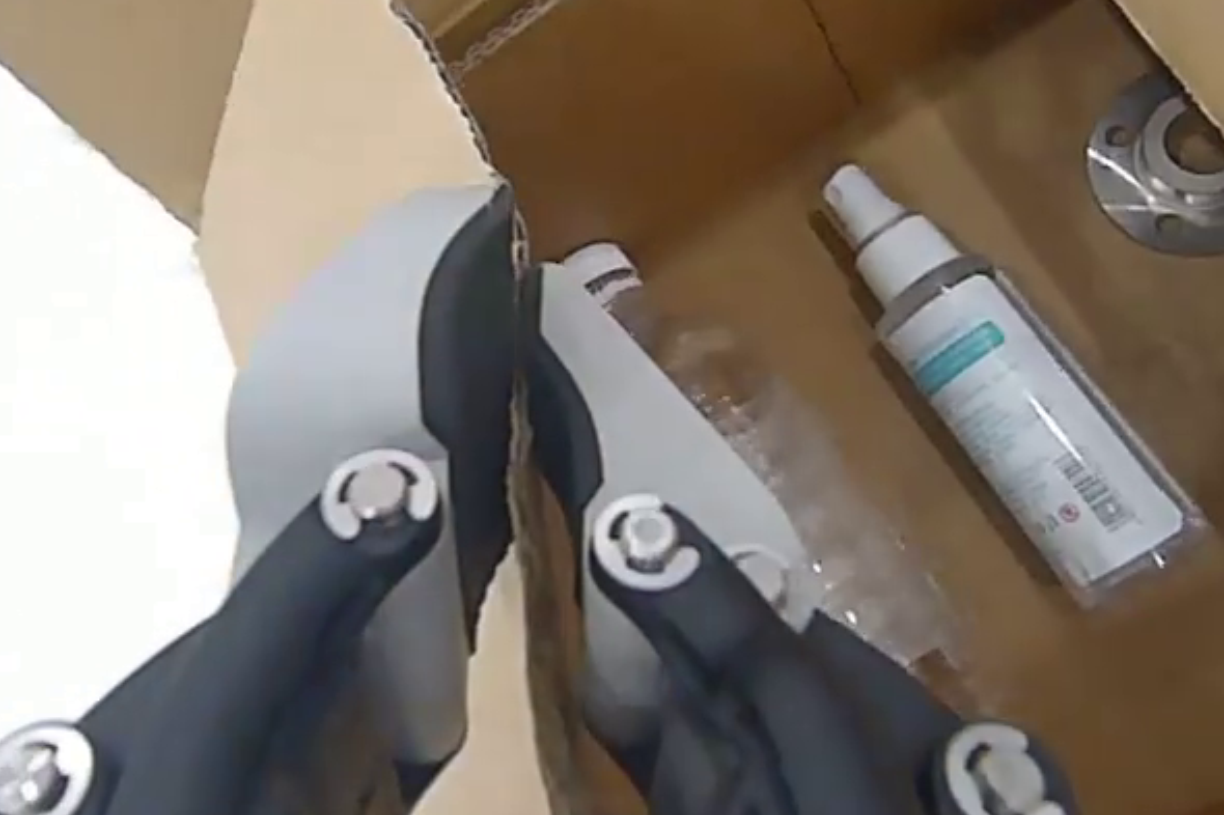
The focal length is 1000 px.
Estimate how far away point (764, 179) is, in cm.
33.7
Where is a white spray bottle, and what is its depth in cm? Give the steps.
Location: (1000, 399)
Edge pixels: (834, 173), (1147, 570)
Apparent size = √((1147 − 834)² + (570 − 173)²) = 506 px
True size ≈ 14.1 cm
Distance from the camera = focal length × true size ÷ apparent size = 1000 × 14.1 ÷ 506 = 27.9 cm
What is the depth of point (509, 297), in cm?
11.6
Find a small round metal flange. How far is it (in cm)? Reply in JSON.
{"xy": [1177, 173], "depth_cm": 28.2}
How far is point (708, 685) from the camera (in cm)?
8.1
